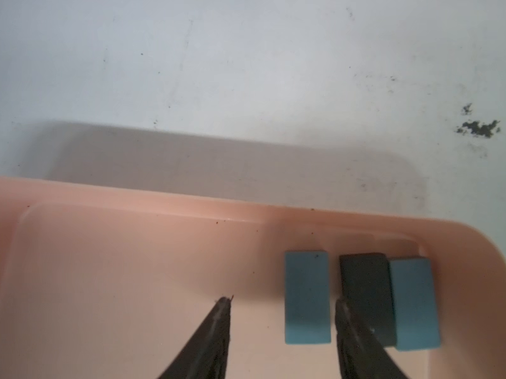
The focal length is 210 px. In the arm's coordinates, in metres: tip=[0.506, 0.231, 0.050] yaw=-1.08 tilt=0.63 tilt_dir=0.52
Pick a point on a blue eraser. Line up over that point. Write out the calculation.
Blue eraser: pixel (306, 297)
Going straight down, the gripper lands at: (285, 294)
Error right in the picture ~ 0.012 m
Error up in the picture ~ -0.002 m
Picture right, in the arm's axes = (cos(yaw), sin(yaw)) = (cos(-1.08), sin(-1.08)) = (0.471, -0.882)
Picture up, in the arm's axes = (-sin(yaw), cos(yaw)) = (0.882, 0.471)
Move = error right * picture right + error up * picture up = 0.012 * (0.471, -0.882) + (-0.002) * (0.882, 0.471) = (0.004, -0.012) m
Target = tip + move = (0.506, 0.231) + (0.004, -0.012) = (0.510, 0.219) m
Distance to move = sqrt(0.004**2 + (-0.012)**2) = 0.013 m
Lined up to begin with (within 0.02 m)? 0.013 < 0.02, so yes
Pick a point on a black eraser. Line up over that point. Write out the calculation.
Black eraser: pixel (364, 285)
Going straight down, the gripper lands at: (285, 294)
Error right in the picture ~ 0.044 m
Error up in the picture ~ 0.005 m
Picture right, in the arm's axes = (cos(yaw), sin(yaw)) = (cos(-1.08), sin(-1.08)) = (0.471, -0.882)
Picture up, in the arm's axes = (-sin(yaw), cos(yaw)) = (0.882, 0.471)
Move = error right * picture right + error up * picture up = 0.044 * (0.471, -0.882) + 0.005 * (0.882, 0.471) = (0.025, -0.036) m
Target = tip + move = (0.506, 0.231) + (0.025, -0.036) = (0.531, 0.195) m
Distance to move = sqrt(0.025**2 + (-0.036)**2) = 0.044 m
Lined up to begin with (within 0.02 m)? 0.044 >= 0.02, so no
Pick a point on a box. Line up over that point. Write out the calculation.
Box: pixel (113, 262)
Going straight down, the gripper lands at: (285, 294)
Error right in the picture ~ -0.103 m
Error up in the picture ~ 0.014 m
Picture right, in the arm's axes = (cos(yaw), sin(yaw)) = (cos(-1.08), sin(-1.08)) = (0.471, -0.882)
Picture up, in the arm's axes = (-sin(yaw), cos(yaw)) = (0.882, 0.471)
Move = error right * picture right + error up * picture up = -0.103 * (0.471, -0.882) + 0.014 * (0.882, 0.471) = (-0.036, 0.097) m
Target = tip + move = (0.506, 0.231) + (-0.036, 0.097) = (0.470, 0.328) m
Distance to move = sqrt((-0.036)**2 + 0.097**2) = 0.103 m
Lined up to begin with (within 0.02 m)? 0.103 >= 0.02, so no
